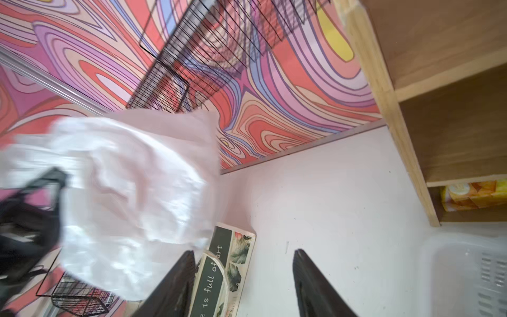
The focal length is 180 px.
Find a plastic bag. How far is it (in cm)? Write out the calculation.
Pixel: (138, 160)
Opposite edges: (109, 114), (109, 290)
Span in pixels = 290 - 114 = 176 px
Physical span ~ 19.1 cm
Distance from the camera = focal length * physical span / span in pixels = 180 * 19.1 / 176 = 19.5 cm
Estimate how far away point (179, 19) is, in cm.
34.3
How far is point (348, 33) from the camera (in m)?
0.098
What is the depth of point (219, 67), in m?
0.462
